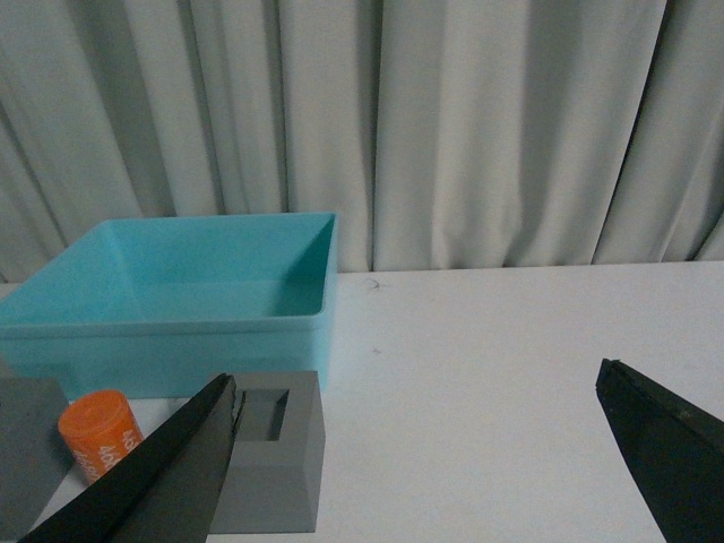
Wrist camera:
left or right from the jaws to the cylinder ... left
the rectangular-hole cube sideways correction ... left 2.7 inches
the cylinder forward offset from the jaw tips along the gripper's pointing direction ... 5.5 inches
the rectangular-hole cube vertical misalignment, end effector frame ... down 7.1 inches
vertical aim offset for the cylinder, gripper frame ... down 7.3 inches
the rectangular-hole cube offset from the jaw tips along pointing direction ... 4.8 inches
